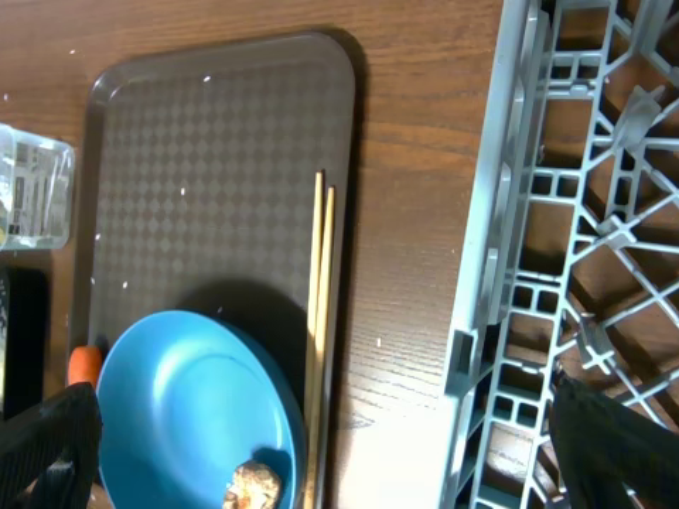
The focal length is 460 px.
Should the hand be moved left or right to match up with the bowl at (197, 402)?
left
Is the gripper going to be short of the bowl at (197, 402) even after moving 50 cm in the direction it points? True or false?
false
